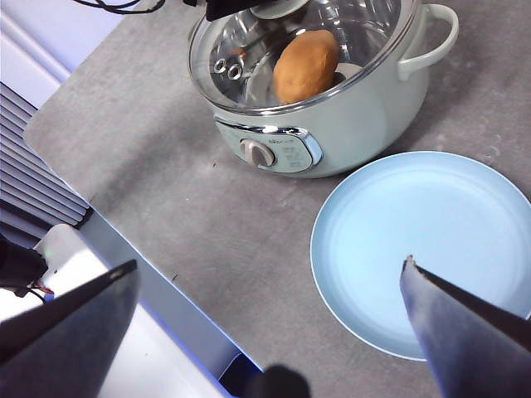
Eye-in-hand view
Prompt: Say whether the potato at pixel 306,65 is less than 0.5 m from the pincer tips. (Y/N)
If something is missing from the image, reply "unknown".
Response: Y

